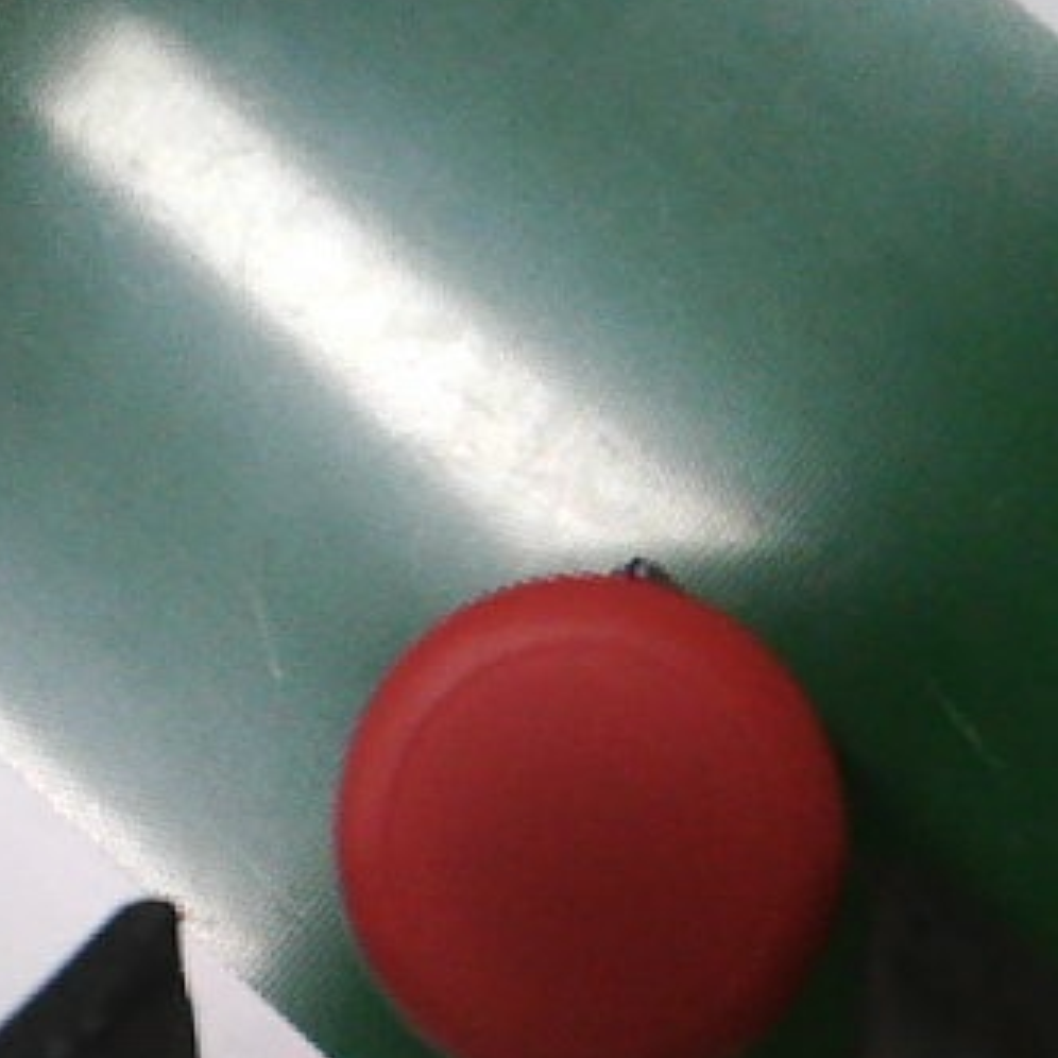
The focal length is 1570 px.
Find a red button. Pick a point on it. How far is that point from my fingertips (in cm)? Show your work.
Where the fingertips would meet: pixel (552, 1009), depth ≈ 11.7 cm
Red button: pixel (597, 836), depth ≈ 12.8 cm
Forward = object depth - fingertip depth = 12.8 - 11.7 = 1.1 cm
Right of the fingertips ≈ 0.4 cm
Down from the fingertips ≈ -1.1 cm
Total distance = sqrt(forward^2 + right^2 + down^2) = sqrt(1.1^2 + 0.4^2 + (-1.1)^2) = 1.6 cm
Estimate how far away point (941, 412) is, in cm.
18.8
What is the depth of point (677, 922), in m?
0.127
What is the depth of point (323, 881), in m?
0.194
